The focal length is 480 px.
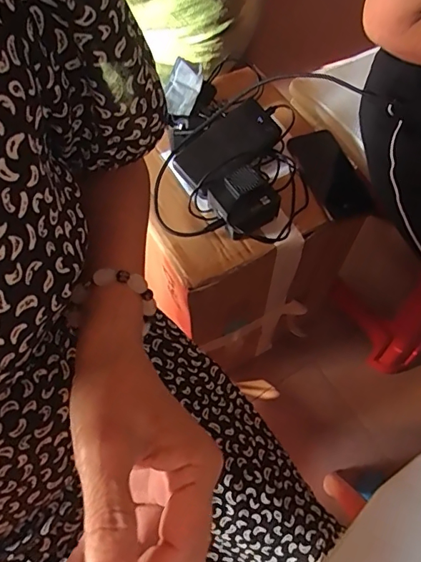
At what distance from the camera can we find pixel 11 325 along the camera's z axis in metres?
0.247

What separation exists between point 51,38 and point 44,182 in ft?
0.258

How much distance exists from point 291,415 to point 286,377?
7.5 cm

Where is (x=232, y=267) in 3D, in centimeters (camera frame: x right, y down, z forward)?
(2.9, -1.9, 61.7)

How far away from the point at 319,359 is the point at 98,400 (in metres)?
0.817

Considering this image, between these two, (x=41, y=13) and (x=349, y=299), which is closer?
(x=41, y=13)

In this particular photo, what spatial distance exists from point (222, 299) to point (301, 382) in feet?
1.221

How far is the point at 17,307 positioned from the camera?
0.245 metres

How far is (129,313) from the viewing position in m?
0.295

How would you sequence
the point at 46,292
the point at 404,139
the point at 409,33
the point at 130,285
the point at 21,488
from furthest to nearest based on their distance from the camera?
the point at 404,139 → the point at 409,33 → the point at 21,488 → the point at 130,285 → the point at 46,292

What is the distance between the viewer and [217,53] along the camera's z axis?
3.570 ft

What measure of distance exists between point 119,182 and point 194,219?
0.280 m

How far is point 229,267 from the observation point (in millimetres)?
618

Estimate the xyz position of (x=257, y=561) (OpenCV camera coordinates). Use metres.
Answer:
(0.048, 0.280, 0.494)

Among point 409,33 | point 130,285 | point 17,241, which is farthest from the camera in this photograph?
point 409,33

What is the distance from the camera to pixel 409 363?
957 mm

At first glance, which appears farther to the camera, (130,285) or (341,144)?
(341,144)

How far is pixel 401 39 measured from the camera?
0.476 metres

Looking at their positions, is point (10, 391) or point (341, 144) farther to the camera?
point (341, 144)

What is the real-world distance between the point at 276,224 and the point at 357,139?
21.8 centimetres

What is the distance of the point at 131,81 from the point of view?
287mm

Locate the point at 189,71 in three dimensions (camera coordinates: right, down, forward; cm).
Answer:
(-3.0, -30.0, 67.0)

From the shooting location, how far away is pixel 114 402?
9.08 inches
